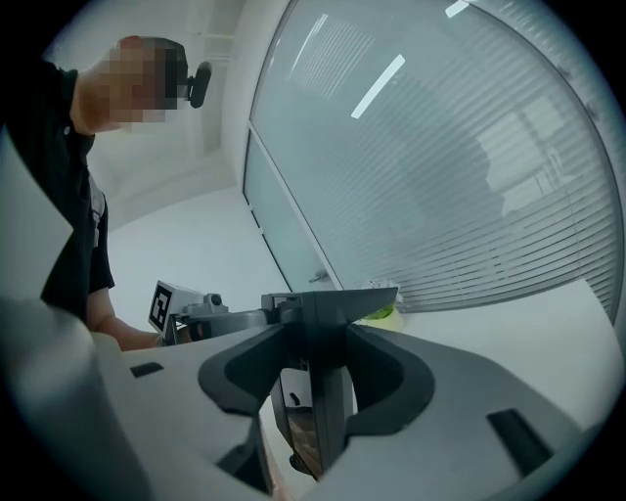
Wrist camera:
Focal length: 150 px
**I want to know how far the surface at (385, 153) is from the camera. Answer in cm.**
The camera is 38.1 centimetres from the surface at (385, 153).

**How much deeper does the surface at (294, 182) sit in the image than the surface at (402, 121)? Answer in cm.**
Roughly 48.1 centimetres.

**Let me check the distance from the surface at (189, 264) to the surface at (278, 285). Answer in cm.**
They're about 98.2 centimetres apart.

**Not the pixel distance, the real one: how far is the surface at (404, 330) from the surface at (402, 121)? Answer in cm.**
approx 65.5 centimetres

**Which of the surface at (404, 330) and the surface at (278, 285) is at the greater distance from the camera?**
I think the surface at (278, 285).

